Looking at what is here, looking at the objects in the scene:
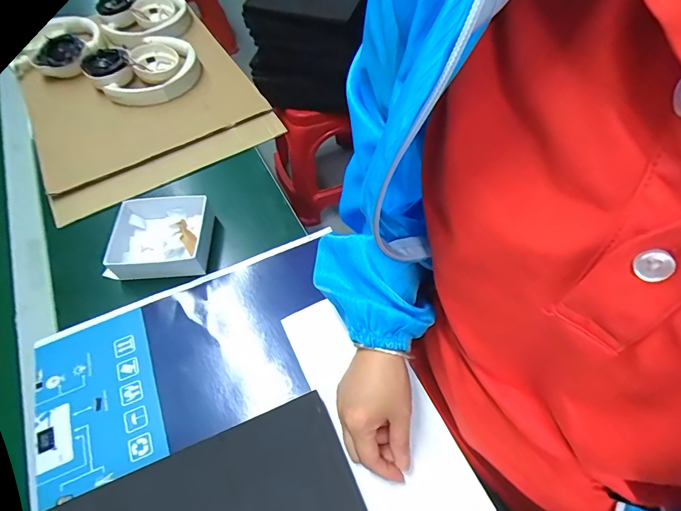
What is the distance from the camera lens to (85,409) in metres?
0.396

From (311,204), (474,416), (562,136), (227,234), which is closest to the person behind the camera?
(562,136)

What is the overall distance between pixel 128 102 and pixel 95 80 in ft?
0.183

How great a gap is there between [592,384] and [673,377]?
0.035m

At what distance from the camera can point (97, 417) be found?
39.1 cm

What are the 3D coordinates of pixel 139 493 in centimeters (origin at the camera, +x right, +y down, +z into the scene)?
(-16.9, 19.9, 34.0)

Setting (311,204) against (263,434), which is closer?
(263,434)

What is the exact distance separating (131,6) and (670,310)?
83.9cm

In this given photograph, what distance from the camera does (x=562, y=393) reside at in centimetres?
20.0

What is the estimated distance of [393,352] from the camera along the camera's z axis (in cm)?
33.5

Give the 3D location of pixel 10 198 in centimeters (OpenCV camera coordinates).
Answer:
(-45.8, -7.9, 56.2)

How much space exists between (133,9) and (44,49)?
0.156m

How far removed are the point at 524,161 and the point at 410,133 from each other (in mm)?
52

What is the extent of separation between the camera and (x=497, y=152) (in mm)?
178

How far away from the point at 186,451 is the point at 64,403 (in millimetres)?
146

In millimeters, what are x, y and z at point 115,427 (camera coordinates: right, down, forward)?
(-214, 164, 386)

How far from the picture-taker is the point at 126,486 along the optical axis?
13.52 inches

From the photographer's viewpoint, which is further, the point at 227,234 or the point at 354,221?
the point at 227,234

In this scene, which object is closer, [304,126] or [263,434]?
[263,434]

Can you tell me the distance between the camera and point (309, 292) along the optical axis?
17.78 inches

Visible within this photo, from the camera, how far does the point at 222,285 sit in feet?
1.556

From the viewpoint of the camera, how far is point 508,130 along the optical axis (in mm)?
172

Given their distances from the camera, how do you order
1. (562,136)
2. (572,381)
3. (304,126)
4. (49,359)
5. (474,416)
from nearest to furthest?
(562,136), (572,381), (474,416), (49,359), (304,126)
